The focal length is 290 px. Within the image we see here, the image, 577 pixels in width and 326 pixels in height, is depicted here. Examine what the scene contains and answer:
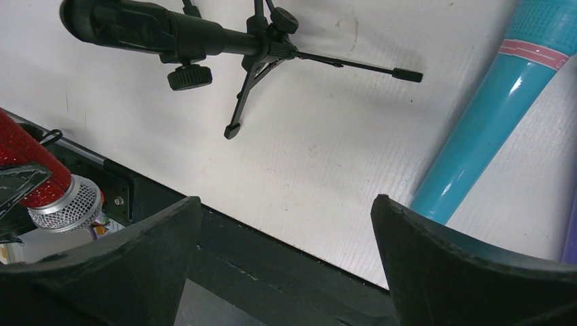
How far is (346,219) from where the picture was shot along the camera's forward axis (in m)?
0.299

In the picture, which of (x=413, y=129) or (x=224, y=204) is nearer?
(x=413, y=129)

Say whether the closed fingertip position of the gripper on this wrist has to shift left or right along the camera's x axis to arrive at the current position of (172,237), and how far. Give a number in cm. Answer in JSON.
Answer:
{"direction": "left", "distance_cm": 4.3}

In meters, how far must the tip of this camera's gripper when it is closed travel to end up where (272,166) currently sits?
0.171

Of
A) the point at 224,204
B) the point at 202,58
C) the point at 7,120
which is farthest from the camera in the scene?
the point at 224,204

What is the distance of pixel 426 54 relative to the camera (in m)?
0.231

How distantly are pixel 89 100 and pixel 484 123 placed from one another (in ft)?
1.567

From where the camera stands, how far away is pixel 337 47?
0.846ft

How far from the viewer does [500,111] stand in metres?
0.195

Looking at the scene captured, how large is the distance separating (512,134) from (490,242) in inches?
3.68

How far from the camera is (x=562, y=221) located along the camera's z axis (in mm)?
223

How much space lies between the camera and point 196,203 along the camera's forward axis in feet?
0.472

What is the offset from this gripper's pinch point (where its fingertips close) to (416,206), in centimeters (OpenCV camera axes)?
(10.9, 1.7, 9.8)

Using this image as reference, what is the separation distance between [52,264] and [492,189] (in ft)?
0.915

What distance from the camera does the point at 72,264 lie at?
0.064 meters

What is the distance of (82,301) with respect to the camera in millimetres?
63

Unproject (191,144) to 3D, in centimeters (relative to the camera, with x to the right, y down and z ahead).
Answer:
(-11.9, -2.6, 35.8)

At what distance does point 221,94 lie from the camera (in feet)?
1.055

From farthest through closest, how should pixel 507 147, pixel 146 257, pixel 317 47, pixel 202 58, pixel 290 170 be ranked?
1. pixel 290 170
2. pixel 317 47
3. pixel 507 147
4. pixel 202 58
5. pixel 146 257

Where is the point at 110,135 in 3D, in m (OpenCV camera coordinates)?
(-0.256, -0.043, 0.419)

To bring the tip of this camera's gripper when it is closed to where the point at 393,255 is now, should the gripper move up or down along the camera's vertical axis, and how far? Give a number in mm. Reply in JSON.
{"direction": "down", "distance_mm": 19}

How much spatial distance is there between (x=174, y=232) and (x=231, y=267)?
0.972 feet

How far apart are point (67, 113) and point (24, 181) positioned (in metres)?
0.309

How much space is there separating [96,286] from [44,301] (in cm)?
1.4

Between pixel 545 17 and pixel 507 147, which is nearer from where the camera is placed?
pixel 545 17

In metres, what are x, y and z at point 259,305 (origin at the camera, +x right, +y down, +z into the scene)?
(-0.039, 0.184, 0.385)

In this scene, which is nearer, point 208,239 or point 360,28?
point 360,28
